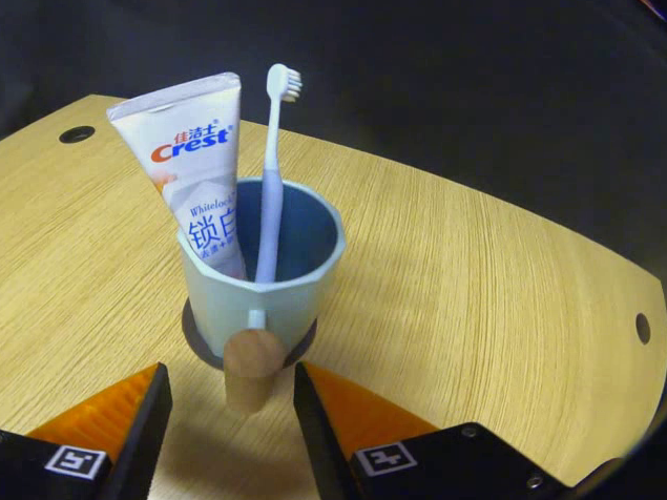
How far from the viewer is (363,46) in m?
0.244

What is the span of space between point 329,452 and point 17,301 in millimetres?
194

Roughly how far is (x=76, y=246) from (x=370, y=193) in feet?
0.764

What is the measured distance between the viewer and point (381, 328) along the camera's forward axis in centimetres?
19.2

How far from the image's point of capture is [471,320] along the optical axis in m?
0.209

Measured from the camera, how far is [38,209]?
7.16 inches

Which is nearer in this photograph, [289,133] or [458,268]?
[458,268]

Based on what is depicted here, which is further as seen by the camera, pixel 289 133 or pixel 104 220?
pixel 289 133

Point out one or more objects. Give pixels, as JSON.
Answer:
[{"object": "toothpaste", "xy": [194, 165]}, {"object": "cup", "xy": [261, 278]}, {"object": "dark round coaster", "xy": [194, 341]}, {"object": "toothbrush", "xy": [272, 170]}]

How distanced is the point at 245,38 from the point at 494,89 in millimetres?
239

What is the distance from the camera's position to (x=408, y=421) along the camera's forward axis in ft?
0.306

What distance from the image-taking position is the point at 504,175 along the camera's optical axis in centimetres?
32.1

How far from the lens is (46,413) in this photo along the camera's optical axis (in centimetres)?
10.0

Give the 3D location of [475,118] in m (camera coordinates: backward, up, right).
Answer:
(-0.277, 0.132, 0.145)

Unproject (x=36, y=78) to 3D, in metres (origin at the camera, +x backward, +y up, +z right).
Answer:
(-0.280, 0.290, -0.408)

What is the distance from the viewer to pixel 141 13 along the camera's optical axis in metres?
0.228

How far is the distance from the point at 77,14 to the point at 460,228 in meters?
0.518

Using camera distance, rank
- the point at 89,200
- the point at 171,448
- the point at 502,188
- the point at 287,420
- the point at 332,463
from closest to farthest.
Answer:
1. the point at 332,463
2. the point at 171,448
3. the point at 287,420
4. the point at 89,200
5. the point at 502,188
